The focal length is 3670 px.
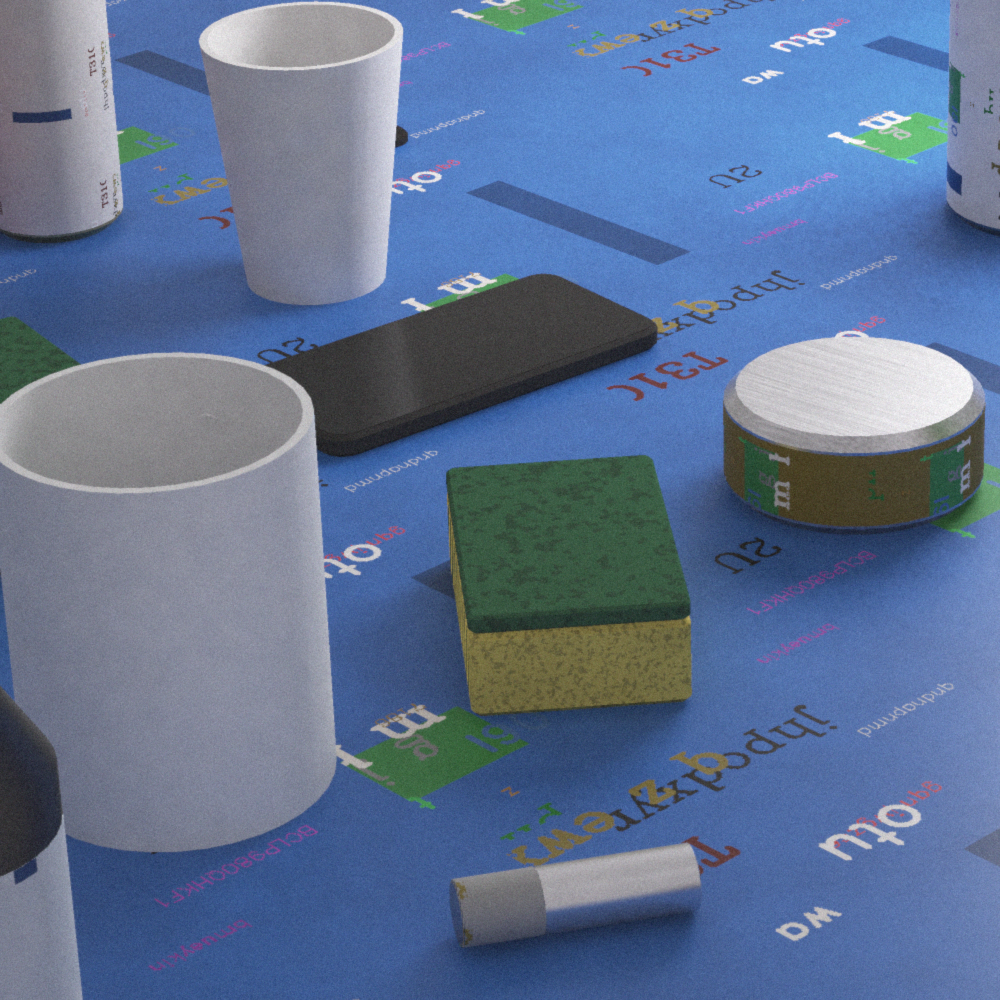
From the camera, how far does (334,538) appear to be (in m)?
1.186

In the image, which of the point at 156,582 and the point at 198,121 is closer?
the point at 156,582

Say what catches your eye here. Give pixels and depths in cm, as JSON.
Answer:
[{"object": "battery", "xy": [575, 894], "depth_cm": 96.5}, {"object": "cup", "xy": [307, 143], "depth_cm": 132.0}]

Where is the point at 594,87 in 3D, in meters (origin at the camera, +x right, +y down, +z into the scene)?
(0.040, -0.175, 1.552)

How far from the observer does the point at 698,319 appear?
133.2cm

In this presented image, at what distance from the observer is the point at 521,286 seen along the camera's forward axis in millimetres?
1344

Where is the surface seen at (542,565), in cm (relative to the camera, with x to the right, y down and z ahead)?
(1.3, 1.9, 109.0)

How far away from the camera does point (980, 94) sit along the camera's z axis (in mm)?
1367

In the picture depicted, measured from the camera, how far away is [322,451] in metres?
1.241

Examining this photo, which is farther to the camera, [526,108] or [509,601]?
[526,108]

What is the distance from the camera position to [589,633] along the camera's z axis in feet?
3.504

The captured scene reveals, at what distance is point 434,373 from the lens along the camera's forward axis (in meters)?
1.278

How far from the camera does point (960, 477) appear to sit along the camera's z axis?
46.34 inches

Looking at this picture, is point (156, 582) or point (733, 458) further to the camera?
point (733, 458)

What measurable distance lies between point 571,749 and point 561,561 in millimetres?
62

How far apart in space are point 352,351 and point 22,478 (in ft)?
1.078

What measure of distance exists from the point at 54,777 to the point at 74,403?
0.206 metres

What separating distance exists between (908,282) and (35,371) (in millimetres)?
337
